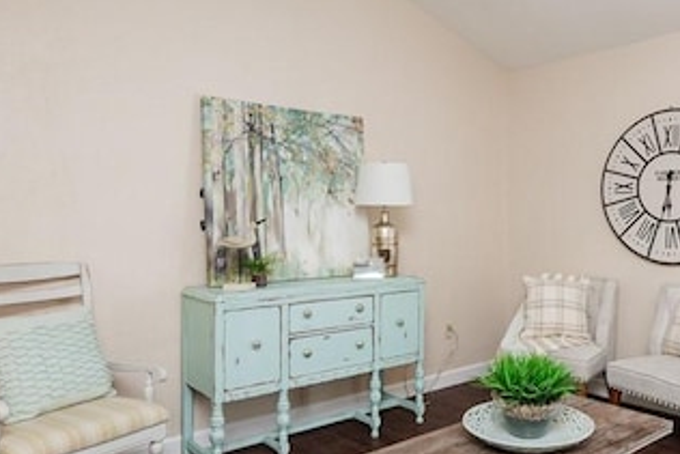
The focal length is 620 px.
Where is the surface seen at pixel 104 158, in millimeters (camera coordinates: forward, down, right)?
(3123, -322, -1047)

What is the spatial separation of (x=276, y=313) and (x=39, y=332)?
96 centimetres

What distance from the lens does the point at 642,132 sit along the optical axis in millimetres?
3521

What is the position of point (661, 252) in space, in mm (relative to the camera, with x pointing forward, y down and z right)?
(3437, 159, 1937)

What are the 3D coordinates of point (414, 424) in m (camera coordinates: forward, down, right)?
(3.62, 1.15, 0.46)

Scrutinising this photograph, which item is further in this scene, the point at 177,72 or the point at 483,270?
the point at 483,270

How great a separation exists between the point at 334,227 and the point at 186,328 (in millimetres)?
979

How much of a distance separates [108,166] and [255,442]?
151 centimetres

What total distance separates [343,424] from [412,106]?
80.6 inches

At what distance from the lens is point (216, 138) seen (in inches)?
131

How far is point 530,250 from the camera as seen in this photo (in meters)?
4.37

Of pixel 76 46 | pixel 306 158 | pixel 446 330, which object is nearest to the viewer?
pixel 76 46

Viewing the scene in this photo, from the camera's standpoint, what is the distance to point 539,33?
3.88m

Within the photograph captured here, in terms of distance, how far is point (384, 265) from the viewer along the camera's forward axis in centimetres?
381

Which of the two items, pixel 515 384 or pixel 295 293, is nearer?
pixel 515 384

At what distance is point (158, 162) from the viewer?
128 inches

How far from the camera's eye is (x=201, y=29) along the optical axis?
3.35 meters

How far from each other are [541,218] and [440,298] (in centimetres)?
93

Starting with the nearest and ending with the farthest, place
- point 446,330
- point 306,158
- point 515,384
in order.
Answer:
1. point 515,384
2. point 306,158
3. point 446,330

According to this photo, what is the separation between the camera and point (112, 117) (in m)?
3.14

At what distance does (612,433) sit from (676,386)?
85 cm

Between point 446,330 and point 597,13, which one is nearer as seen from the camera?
point 597,13

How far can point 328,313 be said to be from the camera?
3283mm
